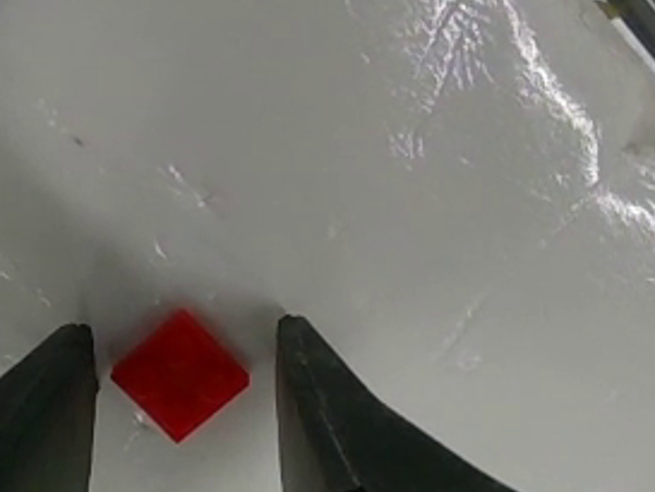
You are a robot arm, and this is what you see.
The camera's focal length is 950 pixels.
**Which side of the image, left or right, is farther from the small red brick at [178, 373]?**
Right

**Suppose a fan blew on the small red brick at [178, 373] from the side that faces away from the centre of the picture. Which way would it get pushed, left or right?**
Right

